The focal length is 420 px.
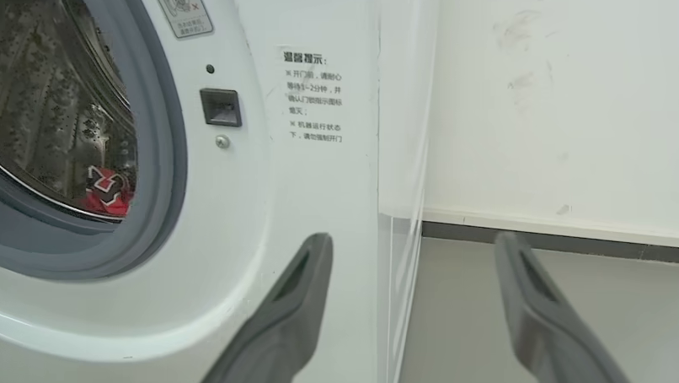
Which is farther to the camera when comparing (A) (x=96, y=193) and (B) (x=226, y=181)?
(A) (x=96, y=193)

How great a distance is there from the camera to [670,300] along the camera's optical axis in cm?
72.4

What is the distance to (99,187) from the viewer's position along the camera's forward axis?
50.1cm

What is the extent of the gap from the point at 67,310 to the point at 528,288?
0.461 meters

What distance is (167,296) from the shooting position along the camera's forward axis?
37.7 centimetres

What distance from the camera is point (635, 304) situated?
0.725 metres

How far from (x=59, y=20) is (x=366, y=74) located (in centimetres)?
69.7

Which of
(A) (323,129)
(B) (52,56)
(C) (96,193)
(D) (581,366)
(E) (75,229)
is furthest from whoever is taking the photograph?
(B) (52,56)

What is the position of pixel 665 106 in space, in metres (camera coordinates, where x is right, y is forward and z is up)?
(0.605, 0.697, 0.163)

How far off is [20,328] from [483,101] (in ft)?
2.489

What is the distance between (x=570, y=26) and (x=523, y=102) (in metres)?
0.151

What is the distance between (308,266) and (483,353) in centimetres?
66.8

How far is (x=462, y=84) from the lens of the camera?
796 millimetres

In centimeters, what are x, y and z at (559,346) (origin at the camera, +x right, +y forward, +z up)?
(4.1, 7.1, -2.9)

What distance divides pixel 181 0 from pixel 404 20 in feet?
0.433

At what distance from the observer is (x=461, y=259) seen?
88.5cm

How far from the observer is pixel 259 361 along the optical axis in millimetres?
76

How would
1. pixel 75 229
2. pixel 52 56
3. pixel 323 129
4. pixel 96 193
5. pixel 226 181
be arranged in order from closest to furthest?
pixel 323 129
pixel 226 181
pixel 75 229
pixel 96 193
pixel 52 56

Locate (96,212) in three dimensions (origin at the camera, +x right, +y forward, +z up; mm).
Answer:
(-260, 490, -23)

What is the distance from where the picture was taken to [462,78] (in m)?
0.790

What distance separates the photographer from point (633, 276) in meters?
0.793

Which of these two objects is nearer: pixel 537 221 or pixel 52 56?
pixel 52 56

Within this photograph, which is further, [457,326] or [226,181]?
[457,326]
